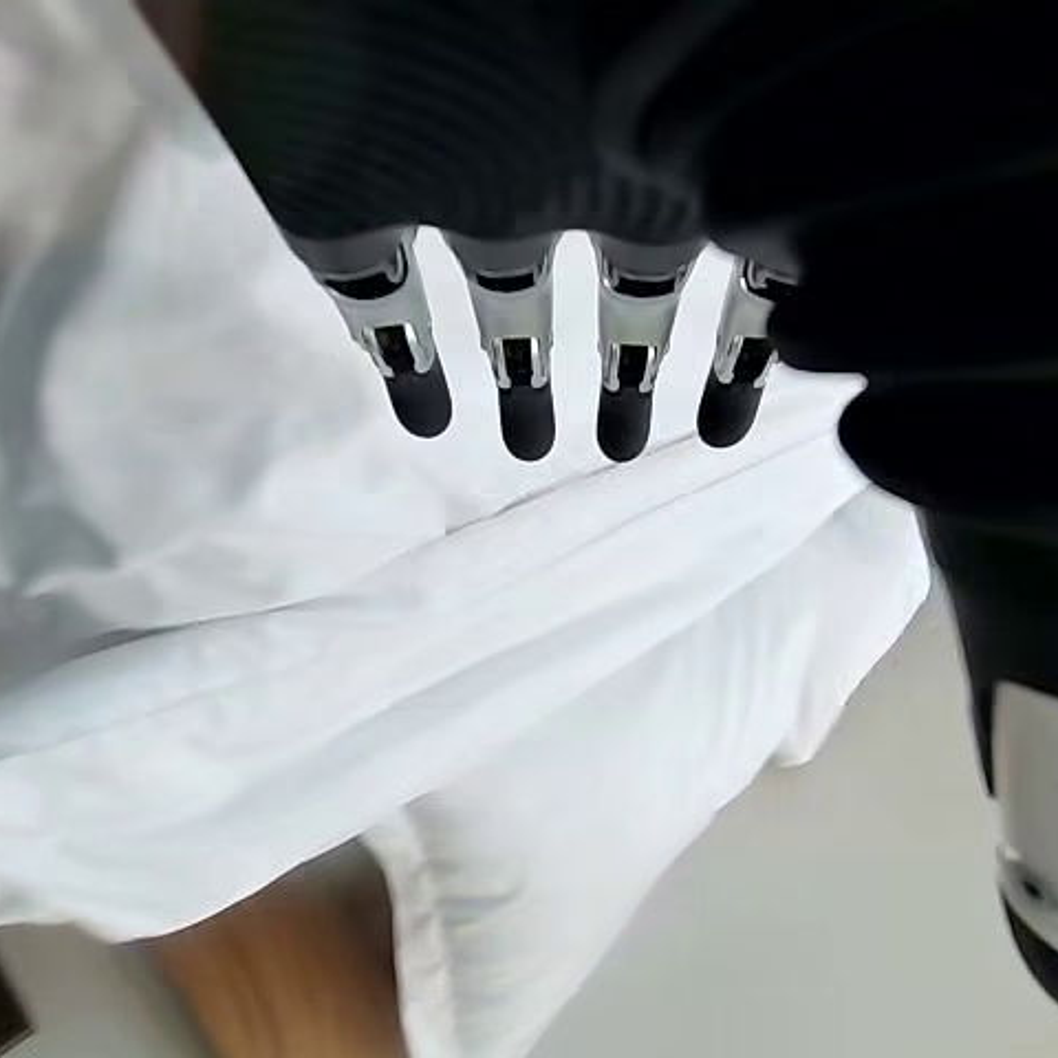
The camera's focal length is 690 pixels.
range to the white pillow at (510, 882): 48.4 cm
